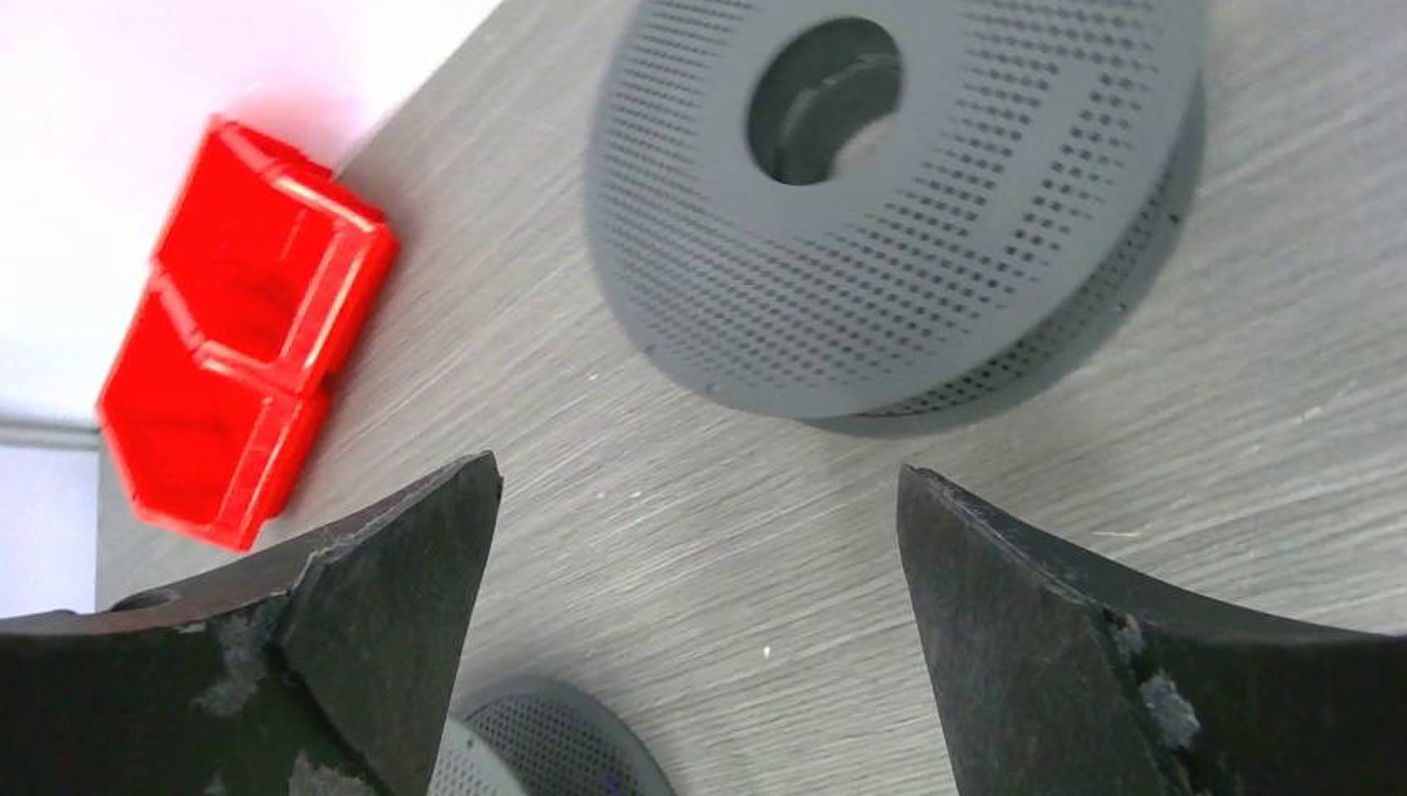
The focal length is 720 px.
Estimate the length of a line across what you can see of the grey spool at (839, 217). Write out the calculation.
Real size ≈ 19.8 cm
Edge pixels: (588, 217), (1178, 217)
Size in pixels = 1178 - 588 = 590 px
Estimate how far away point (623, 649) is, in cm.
31.8
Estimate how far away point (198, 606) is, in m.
0.073
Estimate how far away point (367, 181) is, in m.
0.510
